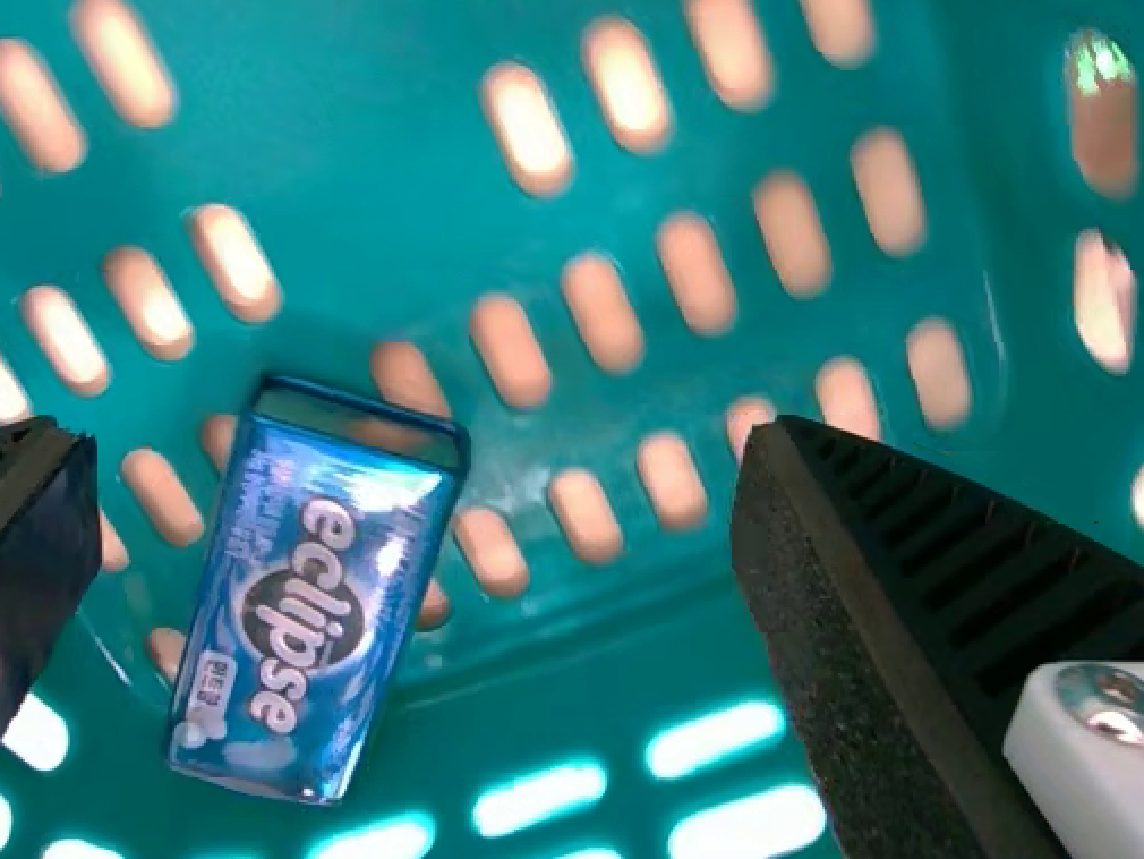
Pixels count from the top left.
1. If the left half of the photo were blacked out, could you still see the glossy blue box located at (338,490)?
no
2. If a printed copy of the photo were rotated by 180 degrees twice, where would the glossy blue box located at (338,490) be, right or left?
left
